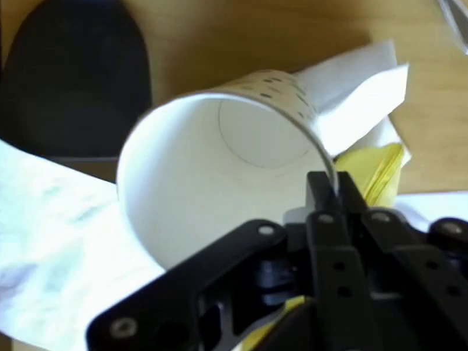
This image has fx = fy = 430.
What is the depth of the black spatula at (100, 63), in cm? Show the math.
Actual size ≈ 9.2 cm
Edge pixels: (24, 21), (150, 91)
Size in pixels = √((150 − 24)² + (91 − 21)²) = 144 px
Distance from the camera = focal length × actual size / size in pixels = 430 × 9.2 / 144 = 27.5 cm
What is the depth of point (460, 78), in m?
0.36
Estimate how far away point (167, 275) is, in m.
0.10
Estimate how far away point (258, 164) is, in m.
0.24
